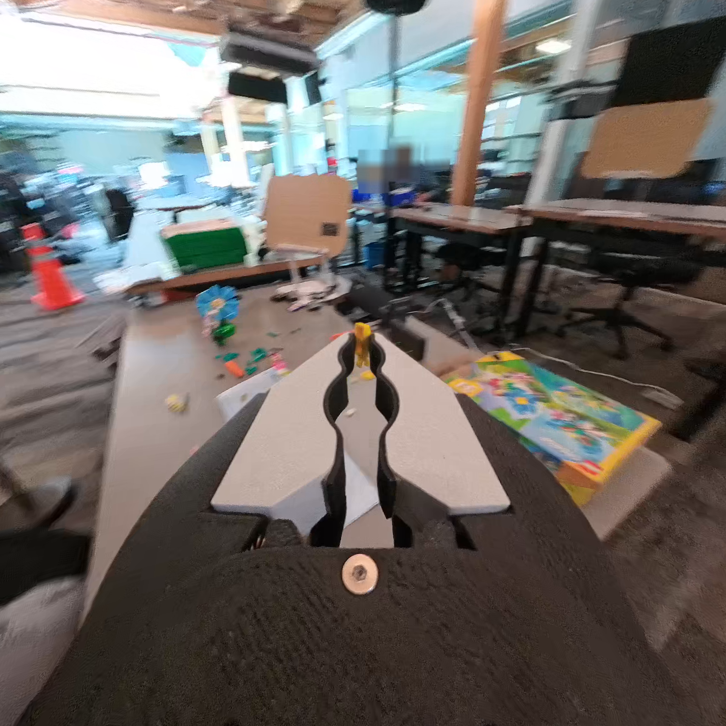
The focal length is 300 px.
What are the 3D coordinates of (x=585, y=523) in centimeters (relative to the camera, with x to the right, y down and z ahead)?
(4.5, 3.2, 6.1)

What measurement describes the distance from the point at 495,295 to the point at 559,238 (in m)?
1.259

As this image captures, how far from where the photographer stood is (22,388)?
183.9cm

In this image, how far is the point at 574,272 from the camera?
138.72 inches

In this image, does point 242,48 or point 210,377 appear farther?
point 242,48

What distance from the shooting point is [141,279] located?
100.9 centimetres

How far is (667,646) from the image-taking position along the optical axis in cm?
80.0

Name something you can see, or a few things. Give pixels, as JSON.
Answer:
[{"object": "built blue flower", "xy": [217, 304]}]

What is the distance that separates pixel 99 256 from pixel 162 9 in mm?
3547

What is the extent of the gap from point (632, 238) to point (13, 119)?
766.3cm

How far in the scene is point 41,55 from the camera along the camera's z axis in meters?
4.099

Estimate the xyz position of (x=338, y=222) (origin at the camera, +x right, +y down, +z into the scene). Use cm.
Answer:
(-7.7, -43.7, 95.0)

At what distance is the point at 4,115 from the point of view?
4.412 metres

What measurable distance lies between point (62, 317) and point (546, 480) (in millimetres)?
3886

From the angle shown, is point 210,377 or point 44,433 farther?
point 44,433

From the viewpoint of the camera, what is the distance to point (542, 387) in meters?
0.529

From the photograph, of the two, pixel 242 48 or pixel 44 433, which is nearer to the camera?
pixel 242 48

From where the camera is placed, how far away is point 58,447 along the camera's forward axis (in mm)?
1428
